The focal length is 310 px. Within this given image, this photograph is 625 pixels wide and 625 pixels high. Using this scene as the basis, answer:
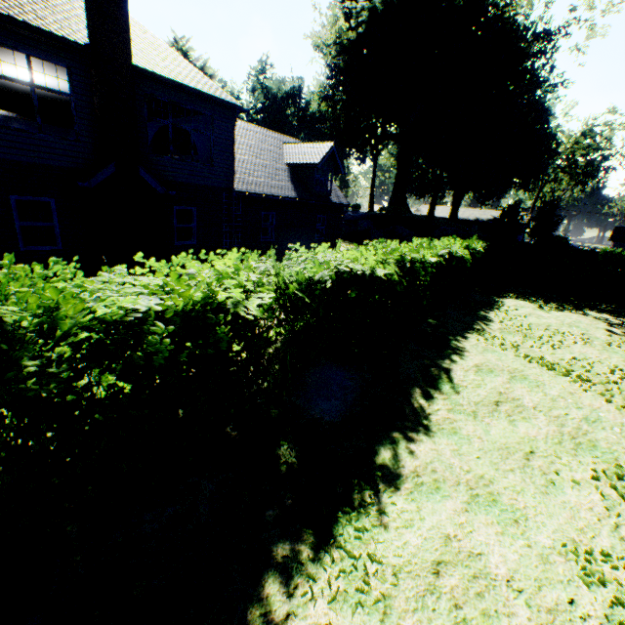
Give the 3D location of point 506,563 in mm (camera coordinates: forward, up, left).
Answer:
(3342, -2689, -2073)

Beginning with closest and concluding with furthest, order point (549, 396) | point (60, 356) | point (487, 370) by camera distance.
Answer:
1. point (60, 356)
2. point (549, 396)
3. point (487, 370)

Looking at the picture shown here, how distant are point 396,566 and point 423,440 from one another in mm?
2103

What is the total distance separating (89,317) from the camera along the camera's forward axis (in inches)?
103

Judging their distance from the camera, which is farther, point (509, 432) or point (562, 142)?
point (562, 142)

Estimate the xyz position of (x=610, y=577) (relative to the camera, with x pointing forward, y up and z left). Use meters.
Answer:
(3.35, -2.84, -3.19)

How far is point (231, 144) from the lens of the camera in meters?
14.3

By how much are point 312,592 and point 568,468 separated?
448 cm

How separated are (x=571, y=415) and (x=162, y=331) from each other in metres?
7.40

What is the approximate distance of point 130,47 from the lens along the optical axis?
9.88 metres

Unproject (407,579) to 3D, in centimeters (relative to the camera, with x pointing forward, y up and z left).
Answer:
(321, -275, -98)

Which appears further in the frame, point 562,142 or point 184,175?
point 562,142

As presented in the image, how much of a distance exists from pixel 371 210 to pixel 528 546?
45.9 meters

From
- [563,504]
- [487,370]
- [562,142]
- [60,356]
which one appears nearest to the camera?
[60,356]

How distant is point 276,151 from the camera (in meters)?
20.4

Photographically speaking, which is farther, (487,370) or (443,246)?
(443,246)

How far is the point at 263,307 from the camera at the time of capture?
4668 mm

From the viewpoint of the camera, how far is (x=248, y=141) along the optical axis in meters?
18.8

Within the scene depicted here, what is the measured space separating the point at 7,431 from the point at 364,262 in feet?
21.0

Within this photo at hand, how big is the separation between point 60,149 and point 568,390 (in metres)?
15.3

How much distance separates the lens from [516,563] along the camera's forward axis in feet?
11.0

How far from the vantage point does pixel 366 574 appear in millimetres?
3244

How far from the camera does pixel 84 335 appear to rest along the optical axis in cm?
307
